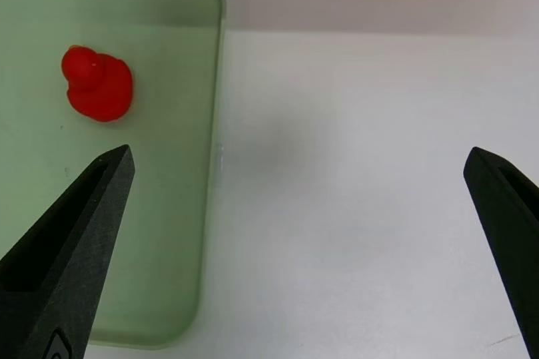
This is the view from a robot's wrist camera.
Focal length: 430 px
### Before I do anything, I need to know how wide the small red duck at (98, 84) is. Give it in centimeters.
It measures about 4.5 cm.

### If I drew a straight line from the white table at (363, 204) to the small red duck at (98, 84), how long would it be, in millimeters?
About 195 mm, straight-line.

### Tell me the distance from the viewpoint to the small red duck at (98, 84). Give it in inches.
About 11.2 in from the camera.

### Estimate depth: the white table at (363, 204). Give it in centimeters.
Depth: 29.8 cm.

